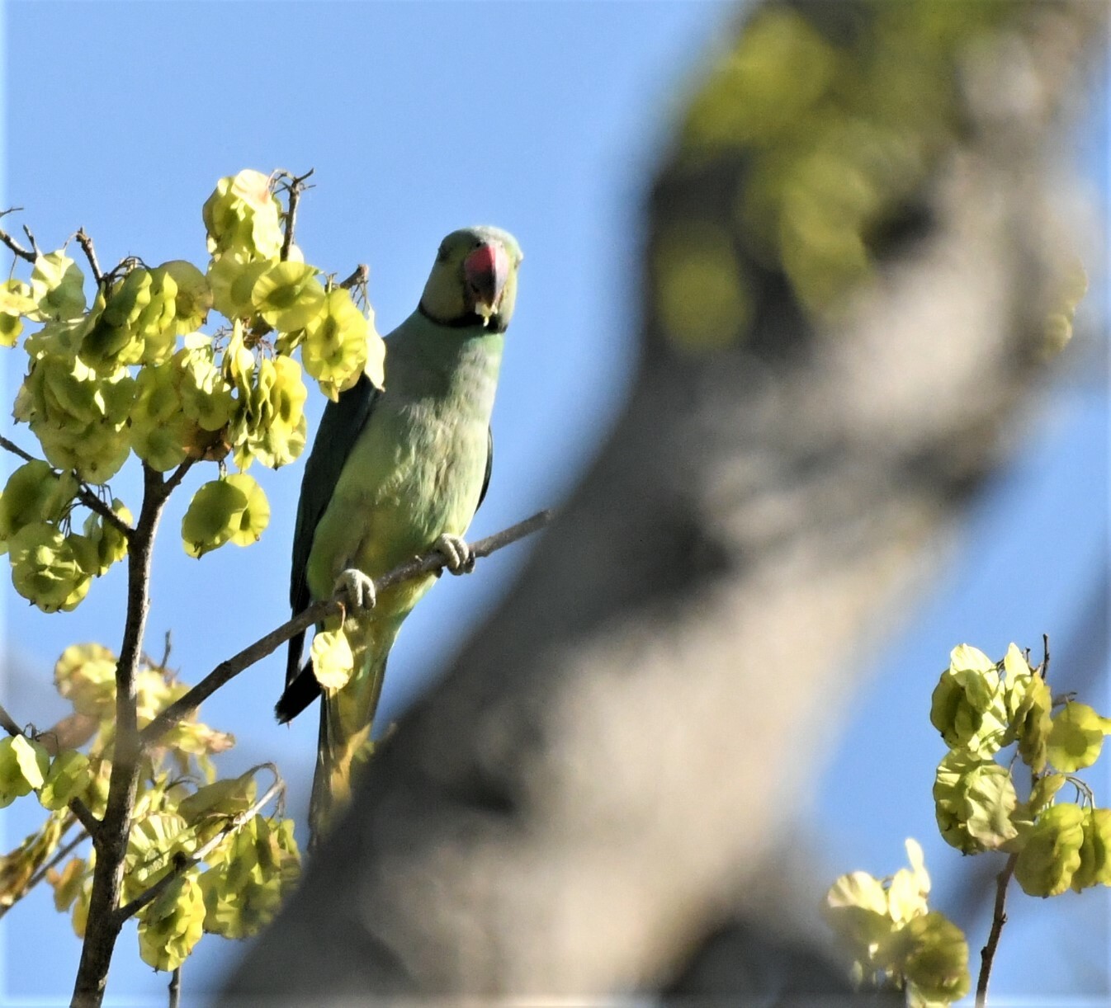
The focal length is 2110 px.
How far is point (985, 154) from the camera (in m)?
0.488
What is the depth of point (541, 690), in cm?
47.6
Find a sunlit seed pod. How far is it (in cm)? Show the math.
Position in the image: (338, 344)
Endpoints: (331, 398), (343, 289)
Span in the image = sqrt((343 - 331)^2 + (398 - 289)^2) = 110 px
Actual span: about 3.6 cm
Depth = focal length * actual span / span in the image = 2110 * 3.6 / 110 = 69.1 cm
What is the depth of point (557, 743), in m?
0.474
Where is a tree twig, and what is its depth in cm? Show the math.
Position in the image: (319, 617)
Endpoints: (139, 737), (549, 511)
Span in the image = sqrt((549 - 139)^2 + (737 - 511)^2) = 468 px
Actual span: about 15.8 cm
Depth = focal length * actual span / span in the image = 2110 * 15.8 / 468 = 71.2 cm
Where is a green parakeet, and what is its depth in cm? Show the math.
Position in the image: (397, 485)
Endpoints: (312, 827), (481, 228)
Span in the image = sqrt((481 - 312)^2 + (827 - 228)^2) = 622 px
Actual span: about 27.8 cm
Depth = focal length * actual span / span in the image = 2110 * 27.8 / 622 = 94.3 cm
